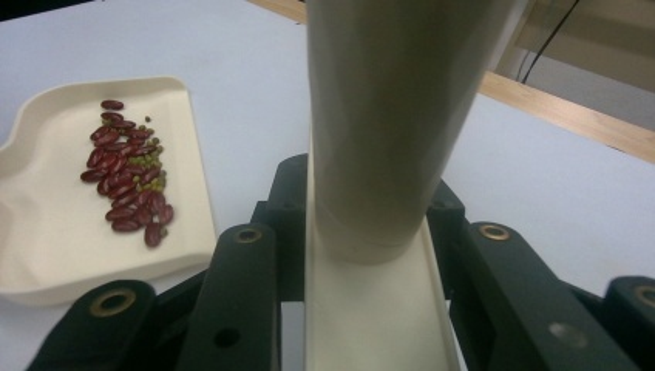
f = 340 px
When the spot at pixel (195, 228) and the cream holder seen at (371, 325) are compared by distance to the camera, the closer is the cream holder seen at (371, 325).
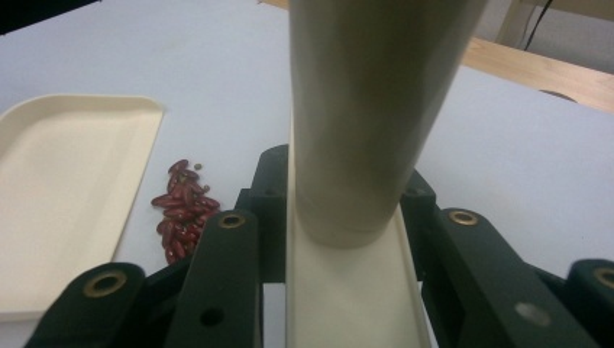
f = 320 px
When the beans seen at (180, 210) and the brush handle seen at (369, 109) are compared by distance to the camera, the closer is the brush handle.
